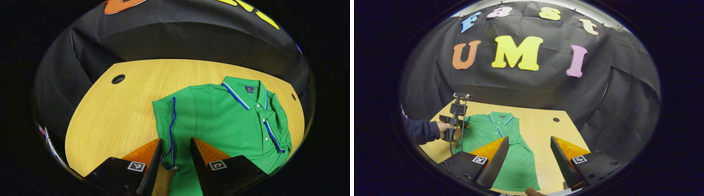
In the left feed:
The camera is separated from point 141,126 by six inches.
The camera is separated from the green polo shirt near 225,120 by six inches.
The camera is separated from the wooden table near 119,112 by seven inches.
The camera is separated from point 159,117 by seven inches.
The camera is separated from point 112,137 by six inches.
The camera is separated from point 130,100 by eight inches.
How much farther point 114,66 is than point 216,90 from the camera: six inches.
